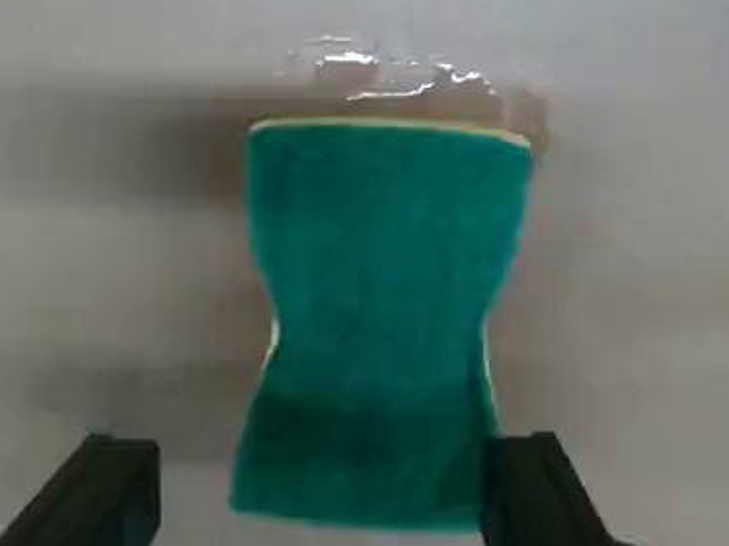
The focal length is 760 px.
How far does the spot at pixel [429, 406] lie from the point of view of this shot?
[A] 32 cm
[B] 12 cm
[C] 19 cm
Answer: C
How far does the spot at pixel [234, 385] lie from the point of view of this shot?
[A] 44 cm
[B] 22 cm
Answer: B
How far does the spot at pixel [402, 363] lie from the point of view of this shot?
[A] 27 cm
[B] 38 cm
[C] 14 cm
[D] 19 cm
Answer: D
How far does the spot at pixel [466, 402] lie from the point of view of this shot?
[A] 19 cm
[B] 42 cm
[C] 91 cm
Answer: A
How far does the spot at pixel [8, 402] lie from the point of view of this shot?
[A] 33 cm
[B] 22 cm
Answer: B
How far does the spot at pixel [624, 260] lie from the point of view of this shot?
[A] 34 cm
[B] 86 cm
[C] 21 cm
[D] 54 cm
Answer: C
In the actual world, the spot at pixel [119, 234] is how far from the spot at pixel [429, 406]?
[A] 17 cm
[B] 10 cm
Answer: B
